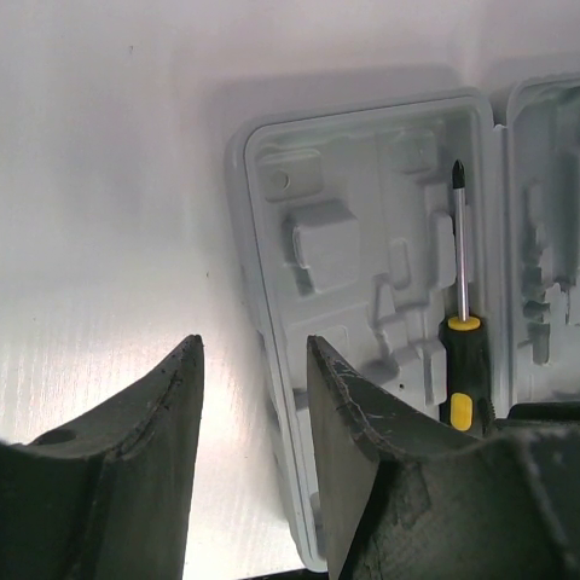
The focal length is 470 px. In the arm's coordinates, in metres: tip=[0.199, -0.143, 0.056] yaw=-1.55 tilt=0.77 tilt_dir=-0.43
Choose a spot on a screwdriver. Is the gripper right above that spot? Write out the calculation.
Screwdriver: pixel (468, 410)
Spot straight below the gripper: (210, 315)
Error right in the image ≈ 0.119 m
Error up in the image ≈ -0.054 m
Image right, in the arm's axes = (cos(yaw), sin(yaw)) = (cos(-1.55), sin(-1.55)) = (0.021, -1.000)
Image up, in the arm's axes = (-sin(yaw), cos(yaw)) = (1.000, 0.021)
Move = error right * image right + error up * image up = 0.119 * (0.021, -1.000) + (-0.054) * (1.000, 0.021) = (-0.052, -0.120) m
Target = tip + move = (0.199, -0.143) + (-0.052, -0.120) = (0.147, -0.263) m
Distance to move = sqrt((-0.052)^2 + (-0.120)^2) = 0.131 m
Lined up (within 0.02 m)? 0.131 >= 0.02, so no
